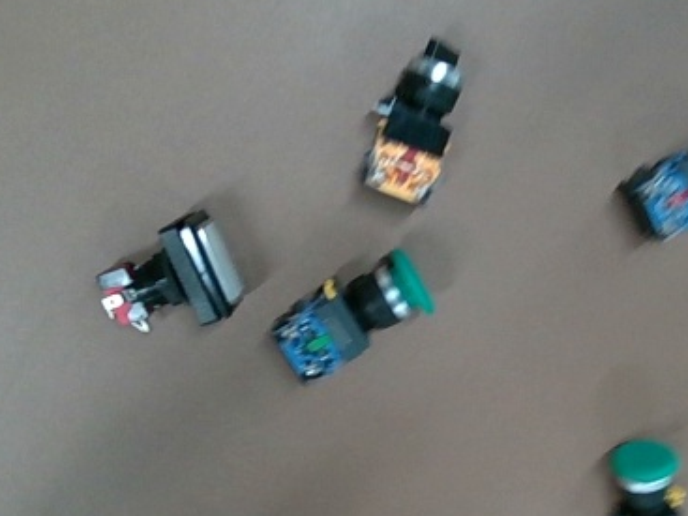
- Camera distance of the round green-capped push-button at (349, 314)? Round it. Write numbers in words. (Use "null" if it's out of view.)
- Thirty-six centimetres.
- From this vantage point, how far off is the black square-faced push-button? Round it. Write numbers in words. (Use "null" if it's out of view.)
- Thirty-five centimetres.
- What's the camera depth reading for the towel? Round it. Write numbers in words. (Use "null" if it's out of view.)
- null
